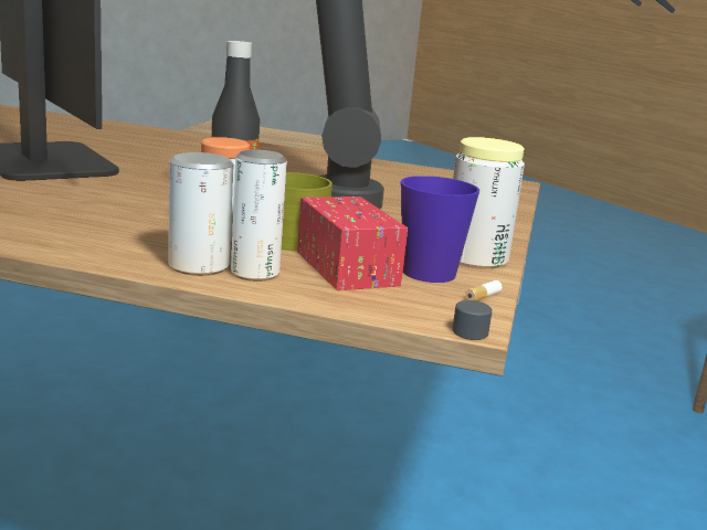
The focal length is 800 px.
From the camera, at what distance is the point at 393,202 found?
1238 mm

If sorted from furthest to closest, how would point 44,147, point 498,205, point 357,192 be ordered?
point 44,147 > point 357,192 > point 498,205

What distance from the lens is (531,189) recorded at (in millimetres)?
1417

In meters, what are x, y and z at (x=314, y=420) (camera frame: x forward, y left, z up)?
(1.866, 0.091, -0.361)

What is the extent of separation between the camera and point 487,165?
92.5 centimetres

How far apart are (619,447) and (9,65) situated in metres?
1.516

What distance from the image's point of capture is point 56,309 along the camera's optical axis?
2327 millimetres

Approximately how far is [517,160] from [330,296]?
11.16 inches

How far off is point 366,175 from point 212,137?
0.251 metres

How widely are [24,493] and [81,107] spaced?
2.684 ft

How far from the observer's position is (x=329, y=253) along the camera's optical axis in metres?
0.870

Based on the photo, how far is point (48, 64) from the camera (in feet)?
3.909

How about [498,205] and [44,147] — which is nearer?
[498,205]

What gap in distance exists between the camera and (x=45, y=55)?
1.196 meters

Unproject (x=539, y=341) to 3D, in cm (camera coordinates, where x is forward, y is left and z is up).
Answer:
(241.4, -56.5, -23.3)

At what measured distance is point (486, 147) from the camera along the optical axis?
0.926 metres

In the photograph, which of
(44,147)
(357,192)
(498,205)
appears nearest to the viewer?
(498,205)

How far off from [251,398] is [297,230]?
3.465 ft

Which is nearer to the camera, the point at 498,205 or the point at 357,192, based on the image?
the point at 498,205

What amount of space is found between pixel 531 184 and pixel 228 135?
0.664 metres

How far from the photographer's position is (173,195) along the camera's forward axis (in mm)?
841

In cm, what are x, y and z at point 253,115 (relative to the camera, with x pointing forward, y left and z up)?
(100.1, 12.4, 18.7)
